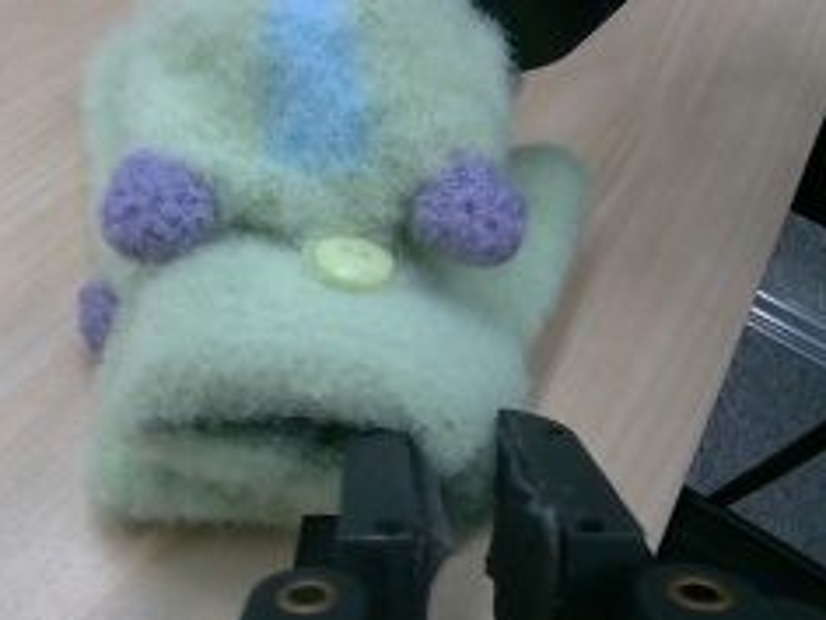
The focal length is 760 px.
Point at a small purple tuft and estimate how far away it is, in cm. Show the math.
Position in the image: (470, 218)
Opposite edges: (452, 257), (494, 164)
Size in the image = √((494 − 452)² + (257 − 164)²) = 102 px
Actual size ≈ 1.3 cm
Depth = focal length × actual size / size in the image = 760 × 1.3 / 102 = 9.7 cm
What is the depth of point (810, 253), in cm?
114.3
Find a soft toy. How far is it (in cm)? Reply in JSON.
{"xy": [341, 236], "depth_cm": 10.5}
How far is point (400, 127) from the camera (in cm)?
10.2
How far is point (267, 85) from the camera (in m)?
0.103
